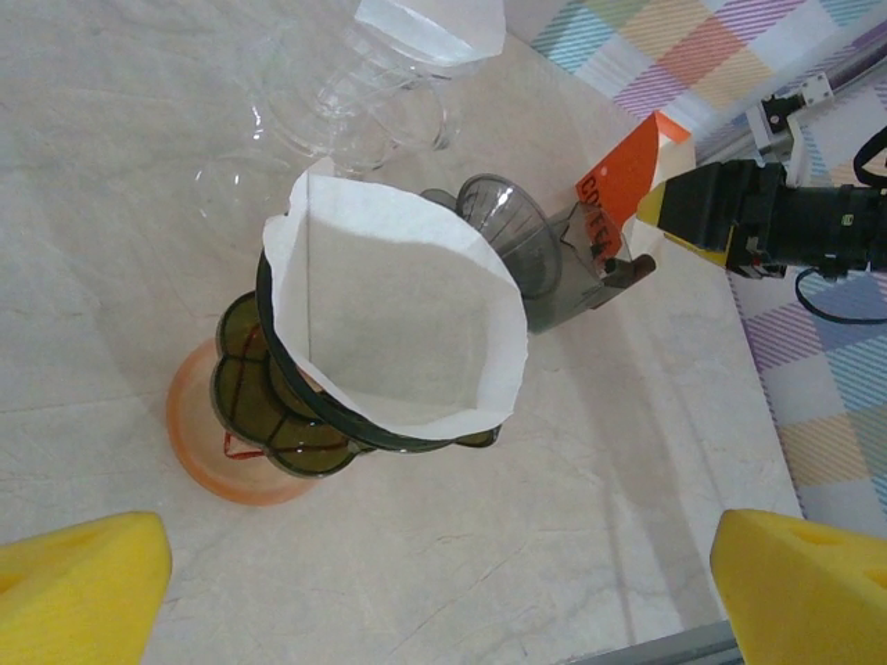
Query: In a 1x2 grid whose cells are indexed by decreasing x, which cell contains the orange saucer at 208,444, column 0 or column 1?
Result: column 1
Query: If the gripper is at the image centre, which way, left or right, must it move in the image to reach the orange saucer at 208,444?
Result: left
